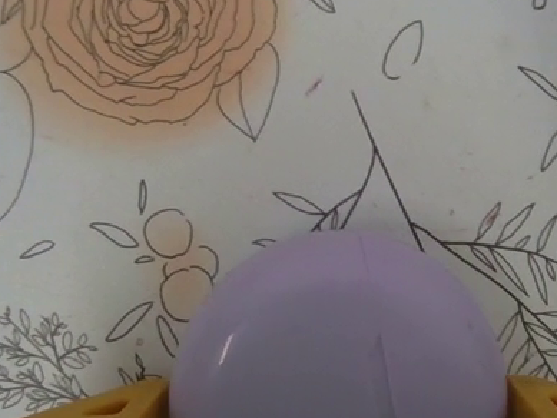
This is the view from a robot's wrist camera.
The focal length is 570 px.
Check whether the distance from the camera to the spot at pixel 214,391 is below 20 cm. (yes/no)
Yes.
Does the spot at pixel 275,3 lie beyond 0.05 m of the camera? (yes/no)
Yes.
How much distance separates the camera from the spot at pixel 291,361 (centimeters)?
Roughly 7.7 cm.
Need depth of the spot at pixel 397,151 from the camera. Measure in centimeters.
Roughly 9.4 cm.
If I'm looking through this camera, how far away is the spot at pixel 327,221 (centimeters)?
Roughly 9.5 cm.
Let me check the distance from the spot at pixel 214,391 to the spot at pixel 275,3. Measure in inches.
Roughly 2.4 in.
